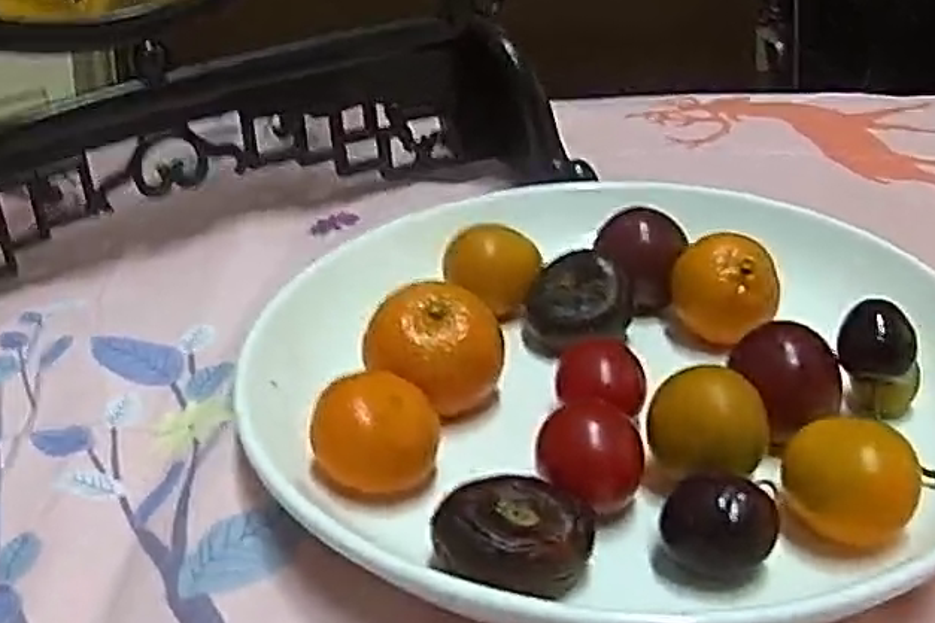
For the red tomato at pixel (588, 449), is its width over 6 cm?
No.
What is the direct line distance between the red fruit at pixel (786, 361) and the red tomato at pixel (588, 449), in cm? Leave out the unit.
7.2
please estimate depth for the red tomato at pixel (588, 449)
Measure in cm. Leave out the unit.
24.4
